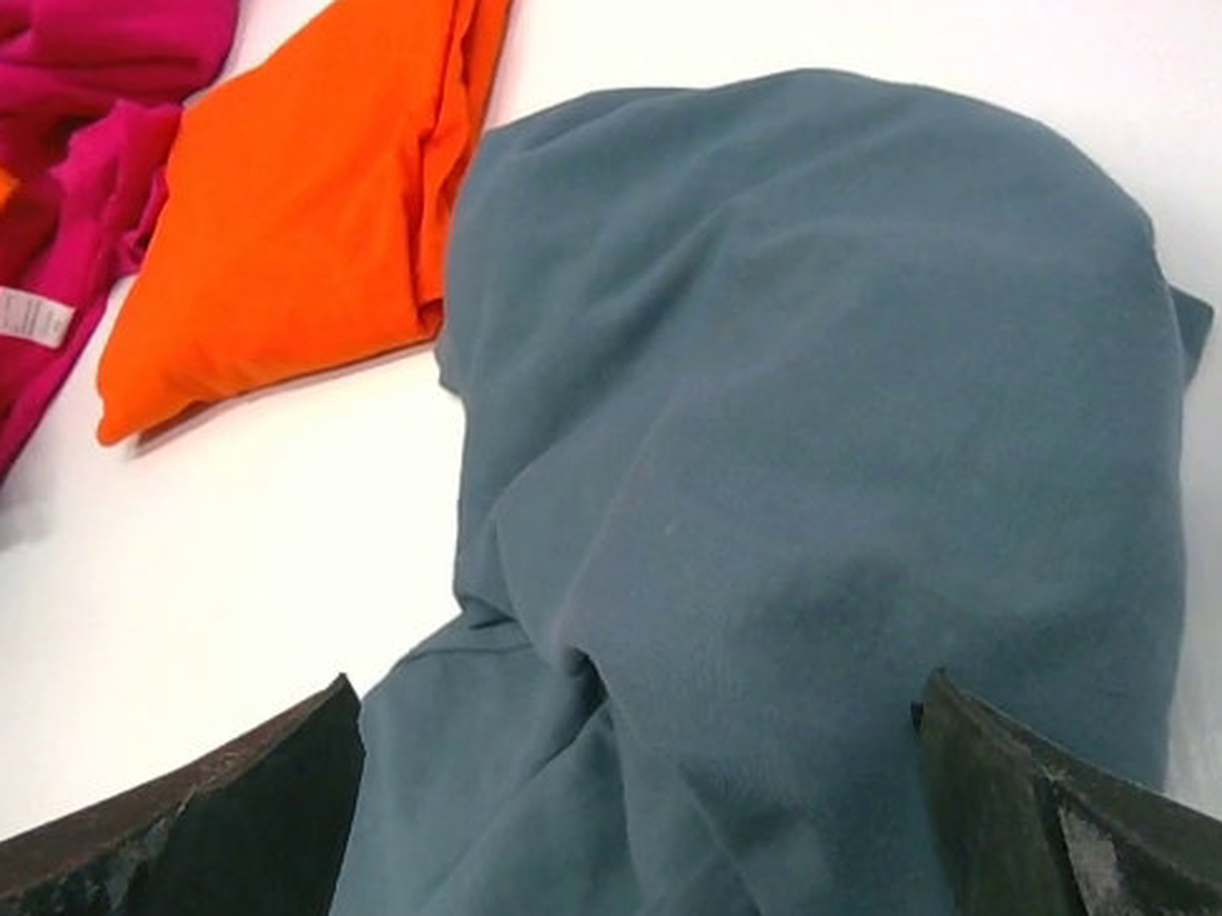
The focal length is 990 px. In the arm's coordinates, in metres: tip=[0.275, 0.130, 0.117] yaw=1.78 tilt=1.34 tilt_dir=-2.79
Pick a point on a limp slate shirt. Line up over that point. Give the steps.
Limp slate shirt: at (871, 405)
Going straight down, the gripper lands at: (683, 736)
Offset right in the image ≈ 0.033 m
Offset up in the image ≈ 0.059 m
Image right, in the arm's axes = (cos(yaw), sin(yaw)) = (cos(1.78), sin(1.78)) = (-0.208, 0.978)
Image up, in the arm's axes = (-sin(yaw), cos(yaw)) = (-0.978, -0.208)
Move = offset right * image right + offset up * image up = 0.033 * (-0.208, 0.978) + 0.059 * (-0.978, -0.208) = (-0.065, 0.020) m
Target = tip + move = (0.275, 0.130) + (-0.065, 0.020) = (0.210, 0.150) m
Distance to move = sqrt((-0.065)^2 + 0.020^2) = 0.068 m
Lined up already (within 0.02 m)? 0.068 >= 0.02, so no
